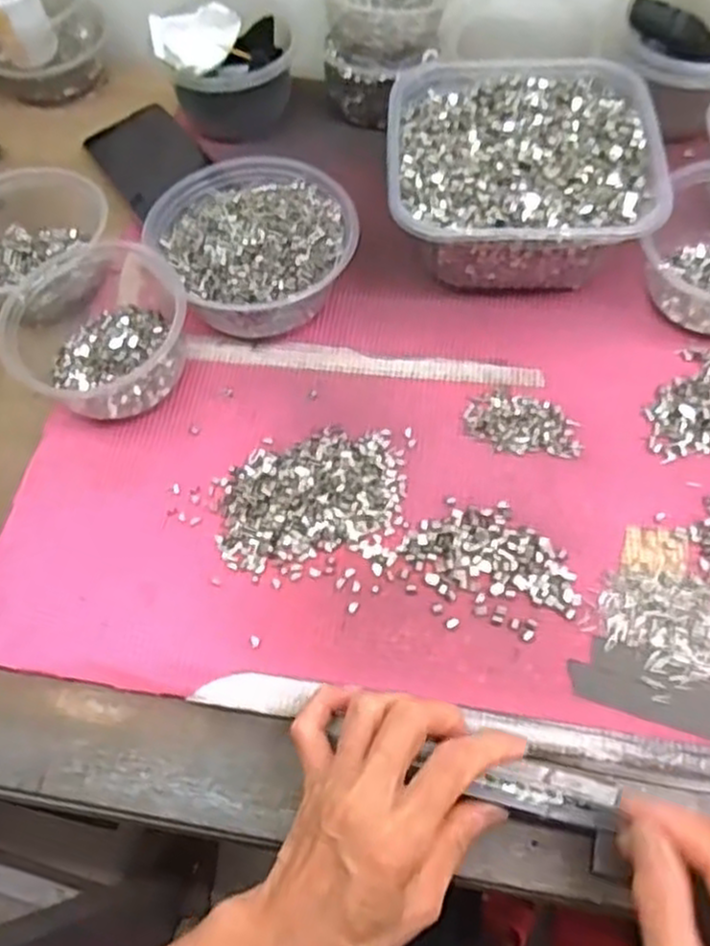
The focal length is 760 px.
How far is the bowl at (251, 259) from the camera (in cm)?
51.9
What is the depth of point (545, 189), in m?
0.497
